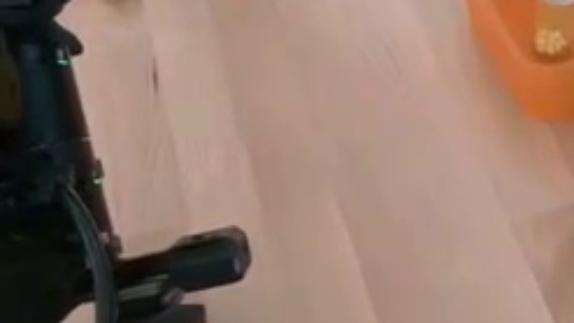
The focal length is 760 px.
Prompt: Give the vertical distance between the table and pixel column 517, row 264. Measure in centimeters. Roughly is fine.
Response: Approx. 0 cm.

